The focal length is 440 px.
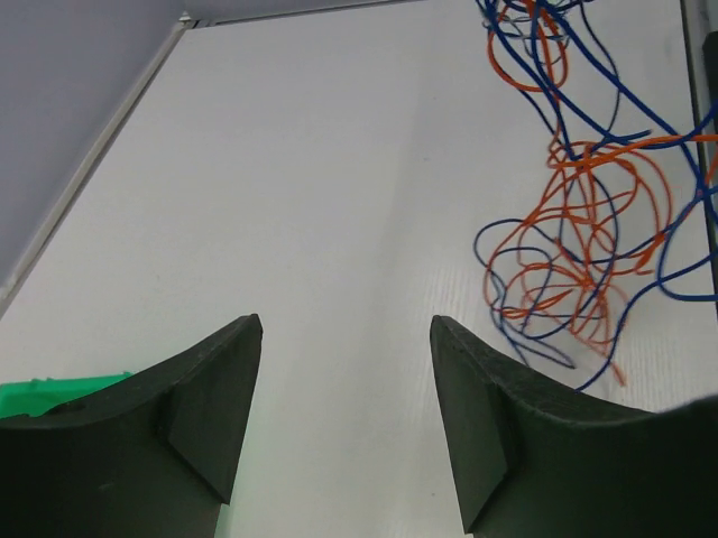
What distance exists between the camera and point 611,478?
49mm

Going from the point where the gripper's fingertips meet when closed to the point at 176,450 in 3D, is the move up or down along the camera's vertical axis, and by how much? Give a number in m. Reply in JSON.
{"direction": "down", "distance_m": 0.017}

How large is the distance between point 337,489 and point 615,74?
0.47 metres

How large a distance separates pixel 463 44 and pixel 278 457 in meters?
0.50

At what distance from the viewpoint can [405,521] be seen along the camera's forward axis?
0.30 meters

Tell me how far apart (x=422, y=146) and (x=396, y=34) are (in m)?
0.21

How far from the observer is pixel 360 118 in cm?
50.9

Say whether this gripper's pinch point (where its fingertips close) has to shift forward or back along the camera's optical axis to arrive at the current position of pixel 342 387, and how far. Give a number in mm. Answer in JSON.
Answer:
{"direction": "forward", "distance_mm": 207}

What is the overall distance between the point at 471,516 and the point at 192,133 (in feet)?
1.95

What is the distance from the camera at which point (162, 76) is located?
0.68 metres

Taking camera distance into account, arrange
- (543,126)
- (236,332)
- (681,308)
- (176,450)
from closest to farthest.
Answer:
(176,450) < (236,332) < (681,308) < (543,126)

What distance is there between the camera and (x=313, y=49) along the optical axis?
60.3 cm

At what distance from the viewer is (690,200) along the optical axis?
35.6 cm

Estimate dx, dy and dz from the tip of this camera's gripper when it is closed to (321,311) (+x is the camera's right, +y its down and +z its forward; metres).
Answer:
(-0.031, 0.016, 0.247)

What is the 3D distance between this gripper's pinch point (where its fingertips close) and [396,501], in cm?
21.4

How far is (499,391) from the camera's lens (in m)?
0.08

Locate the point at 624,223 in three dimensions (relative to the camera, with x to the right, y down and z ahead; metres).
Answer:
(0.218, -0.043, 0.362)

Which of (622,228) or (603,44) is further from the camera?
(603,44)

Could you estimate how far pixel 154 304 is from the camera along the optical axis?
0.45 m

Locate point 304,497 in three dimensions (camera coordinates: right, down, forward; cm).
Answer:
(-4.3, 16.4, 32.3)

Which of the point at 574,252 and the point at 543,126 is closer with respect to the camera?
the point at 574,252

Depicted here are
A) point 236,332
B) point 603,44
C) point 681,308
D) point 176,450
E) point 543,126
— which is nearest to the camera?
point 176,450

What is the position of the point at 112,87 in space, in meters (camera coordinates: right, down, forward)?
(-0.379, -0.285, 0.660)

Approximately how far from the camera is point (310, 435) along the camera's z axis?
13.57 inches

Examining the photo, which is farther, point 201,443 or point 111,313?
point 111,313

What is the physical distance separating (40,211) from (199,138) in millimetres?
235

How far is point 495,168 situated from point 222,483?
0.39 m
